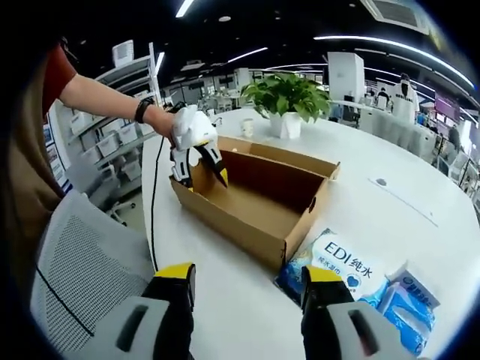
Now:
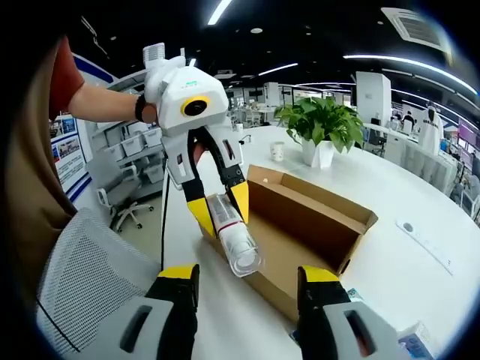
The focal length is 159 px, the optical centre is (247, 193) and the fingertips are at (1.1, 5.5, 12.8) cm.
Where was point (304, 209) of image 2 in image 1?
[271, 166]
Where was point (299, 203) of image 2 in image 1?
[265, 160]
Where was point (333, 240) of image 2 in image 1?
[300, 190]
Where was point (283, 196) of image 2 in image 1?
[250, 156]
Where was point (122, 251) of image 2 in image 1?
[111, 229]
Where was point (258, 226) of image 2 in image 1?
[231, 190]
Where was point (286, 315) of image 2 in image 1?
[265, 261]
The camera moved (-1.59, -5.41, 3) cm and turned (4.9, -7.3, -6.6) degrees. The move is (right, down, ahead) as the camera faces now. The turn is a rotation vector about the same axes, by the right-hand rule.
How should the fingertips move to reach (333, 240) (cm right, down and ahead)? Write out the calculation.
Same point in image 1: (300, 190)
Lens distortion: too large to triangulate
Depth by eye: about 24.8 cm
Right of the camera: about 15.5 cm
Down from the camera: about 8.4 cm
From the fingertips = (right, down, depth) - fingertips = (15.5, 8.4, 24.8) - (1.1, 5.5, 12.8) = (14.4, 2.9, 12.0) cm
If I closed now, would that point be between the fingertips? no
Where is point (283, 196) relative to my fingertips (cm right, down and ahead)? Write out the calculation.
Same point in image 1: (250, 156)
Lens distortion: small
With the camera's turn undone = (250, 156) rotated by (-4.9, 7.3, 6.6) degrees = (274, 171)
Parallax in y = 171 - 196 = -25 px
Pixels from centre = 171 - 193 = -22 px
Depth = (focal length * move down - pixels from centre * move ahead) / parallax = (159 * (-5.41) - (-22) * 3) / (-25) = (-860.19 - (-66)) / (-25) = -794.19 / (-25) = 31.8 cm
Right of the camera: about 7.4 cm
Down from the camera: about 0.6 cm
From the fingertips = (right, down, depth) - fingertips = (7.4, 0.6, 31.8) - (1.1, 5.5, 12.8) = (6.3, -4.9, 19.0) cm
If I closed now, would that point be between the fingertips? no
